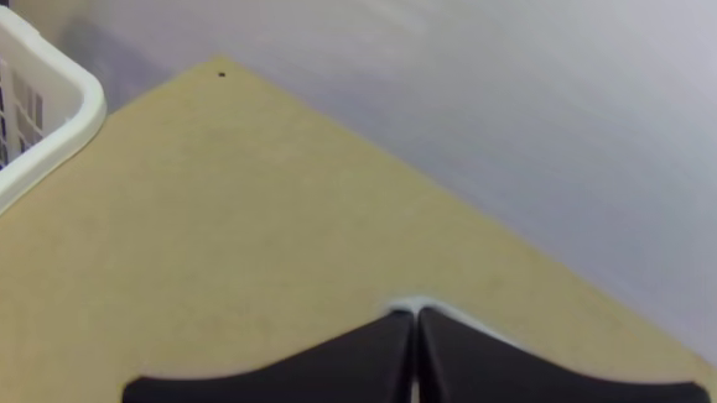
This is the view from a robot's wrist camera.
1. Check if the spot at pixel (88, 174) is closer to camera than the spot at pixel (497, 135). Return a boolean.
True
2. How far are the spot at pixel (170, 187) and the spot at pixel (446, 245) from each other? Round it. Tell me briefly.
Around 20 cm, point to point.
3. closer one? the spot at pixel (312, 85) / the spot at pixel (675, 129)
Tell me briefly.
The spot at pixel (675, 129), I think.
